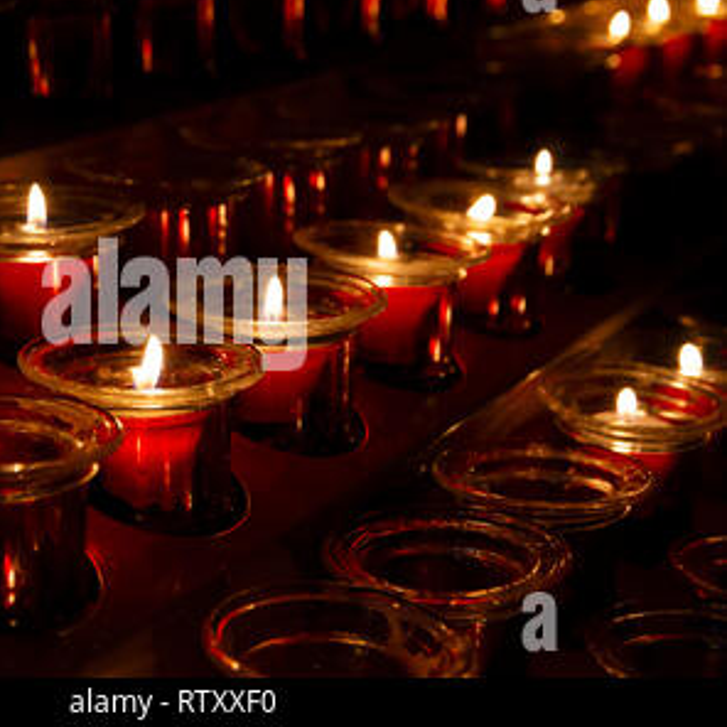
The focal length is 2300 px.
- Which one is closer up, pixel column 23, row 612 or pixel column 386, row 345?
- Pixel column 23, row 612.
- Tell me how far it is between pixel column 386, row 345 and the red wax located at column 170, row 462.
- 6.2 inches.
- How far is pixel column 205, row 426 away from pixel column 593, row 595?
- 6.4 inches.
